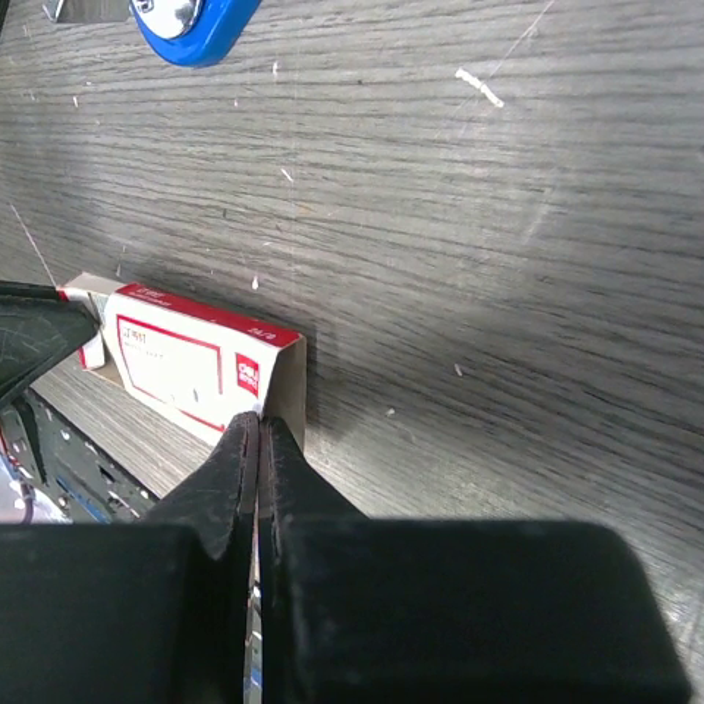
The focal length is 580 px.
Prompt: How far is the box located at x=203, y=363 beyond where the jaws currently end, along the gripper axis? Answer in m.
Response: ~0.019 metres

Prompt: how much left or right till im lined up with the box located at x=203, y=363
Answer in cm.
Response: 1.6 centimetres to the left

